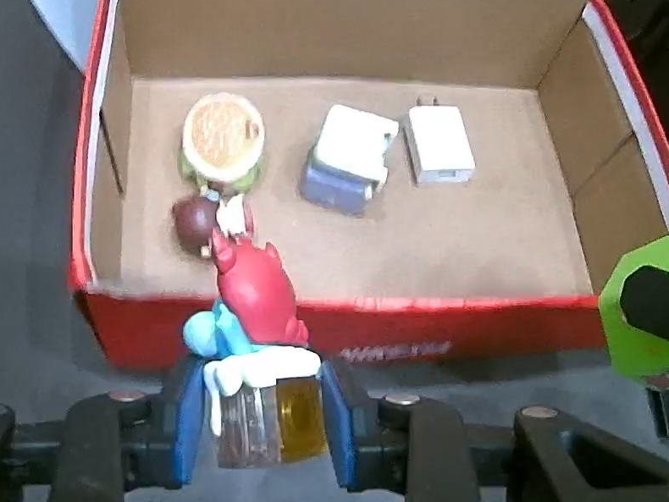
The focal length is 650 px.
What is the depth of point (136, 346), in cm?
30.6
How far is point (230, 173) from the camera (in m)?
0.377
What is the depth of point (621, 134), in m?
0.357
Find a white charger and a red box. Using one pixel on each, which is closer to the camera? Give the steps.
White charger: at (440, 156), depth ≈ 40.3 cm
Red box: at (485, 329), depth ≈ 29.8 cm
Depths: 29.8 < 40.3
Closer to the camera: red box
